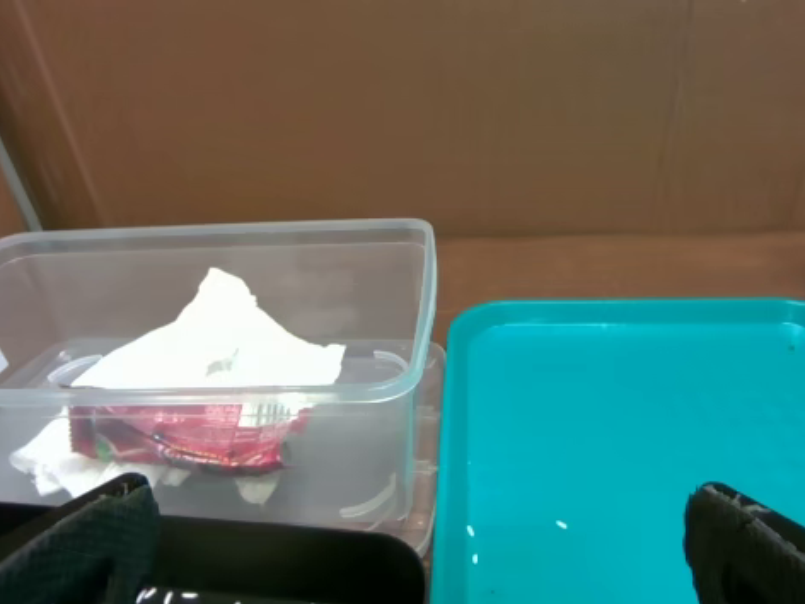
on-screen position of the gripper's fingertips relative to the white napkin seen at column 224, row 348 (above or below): Below
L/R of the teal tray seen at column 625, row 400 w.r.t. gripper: Right
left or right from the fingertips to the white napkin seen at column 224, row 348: Left
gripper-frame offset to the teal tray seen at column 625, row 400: Right: 13.0 centimeters, then down: 14.1 centimeters, then forward: 22.8 centimeters
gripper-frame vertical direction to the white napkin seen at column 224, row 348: Down
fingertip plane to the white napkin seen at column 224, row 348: 23.7 centimeters
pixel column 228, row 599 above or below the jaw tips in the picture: Below
